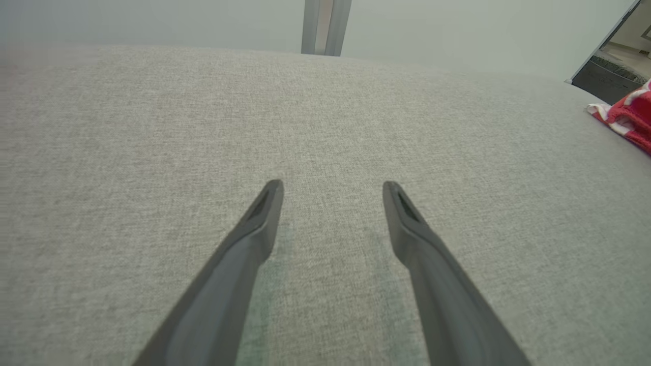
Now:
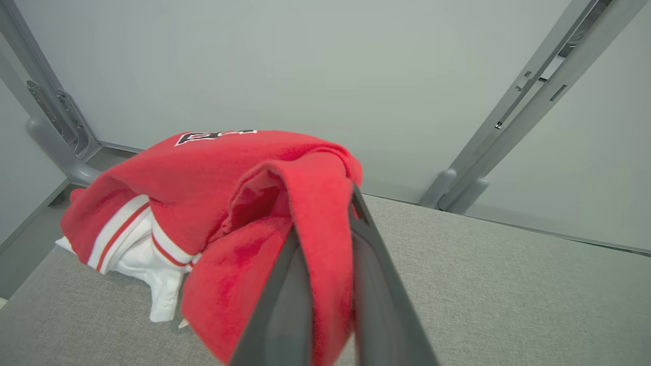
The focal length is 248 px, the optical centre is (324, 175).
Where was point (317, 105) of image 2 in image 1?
out of view
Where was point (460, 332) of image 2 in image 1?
[229, 86]
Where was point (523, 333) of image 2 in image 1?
[321, 84]
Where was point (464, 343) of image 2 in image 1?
[232, 92]
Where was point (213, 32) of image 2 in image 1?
out of view
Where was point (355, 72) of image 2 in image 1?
out of view
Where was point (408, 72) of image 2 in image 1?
out of view
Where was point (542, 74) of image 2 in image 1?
out of view
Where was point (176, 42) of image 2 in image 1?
out of view
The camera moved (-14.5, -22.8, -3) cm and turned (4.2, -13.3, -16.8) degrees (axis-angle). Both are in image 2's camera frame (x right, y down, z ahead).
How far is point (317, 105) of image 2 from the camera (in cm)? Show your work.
Match in image 1: out of view, so can't triangulate
Depth ≈ 52.0 cm
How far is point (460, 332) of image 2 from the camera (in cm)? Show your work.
Match in image 1: (229, 86)
Lens distortion: small
Without the rotation = (229, 86) rotated by (-4.2, 13.3, 16.8) degrees = (316, 96)
Shift in y = 96 − 332 = -236 px
Pixels from centre = 96 − 175 = -79 px
Depth = (focal length × move down − pixels from centre × move ahead) ÷ shift = (248 × (-22.8) − (-79) × (-3)) ÷ (-236) = (-5654.4 − 237) ÷ (-236) = -5891.4 ÷ (-236) = 25.0 cm
